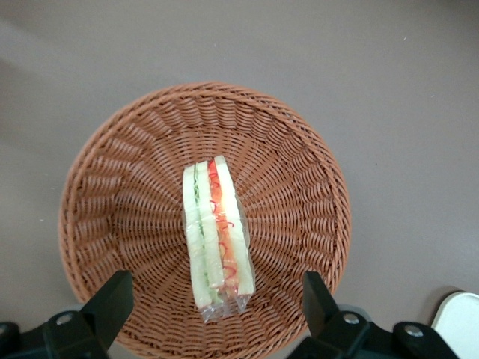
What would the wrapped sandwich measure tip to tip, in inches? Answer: About 5.7in.
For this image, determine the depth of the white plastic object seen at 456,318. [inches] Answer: About 14.6in.
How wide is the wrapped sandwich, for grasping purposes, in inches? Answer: About 2.0in.
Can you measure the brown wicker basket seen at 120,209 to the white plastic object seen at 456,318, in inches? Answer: About 17.3in.
